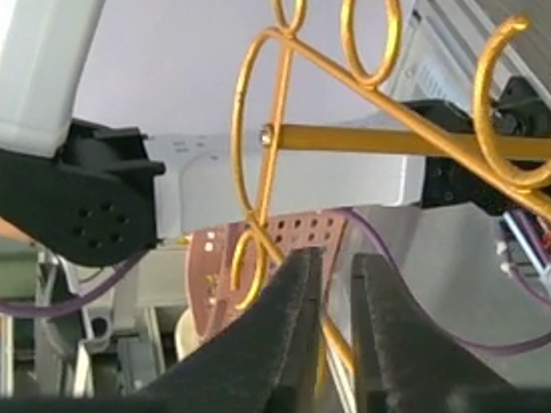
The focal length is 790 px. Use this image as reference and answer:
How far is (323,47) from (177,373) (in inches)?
32.00

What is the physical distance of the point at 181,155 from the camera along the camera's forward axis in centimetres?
52.3

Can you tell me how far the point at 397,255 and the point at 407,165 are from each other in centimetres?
38.7

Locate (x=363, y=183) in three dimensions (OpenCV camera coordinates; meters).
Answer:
(0.064, -0.017, 0.563)

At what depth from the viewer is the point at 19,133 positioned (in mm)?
469

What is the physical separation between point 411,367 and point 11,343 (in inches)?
165.96

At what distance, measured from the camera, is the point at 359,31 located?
0.875 m

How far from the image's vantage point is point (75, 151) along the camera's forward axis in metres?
0.517

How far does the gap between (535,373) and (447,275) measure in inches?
6.60

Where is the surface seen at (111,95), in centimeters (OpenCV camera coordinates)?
(-17.5, -12.0, 86.0)

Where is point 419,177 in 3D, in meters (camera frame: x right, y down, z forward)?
(0.106, -0.021, 0.569)

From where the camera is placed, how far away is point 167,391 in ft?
0.277

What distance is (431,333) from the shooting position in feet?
0.327

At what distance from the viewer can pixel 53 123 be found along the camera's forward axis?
0.475 m

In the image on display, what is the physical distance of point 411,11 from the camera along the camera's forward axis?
0.875m

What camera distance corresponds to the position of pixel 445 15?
2.644 feet
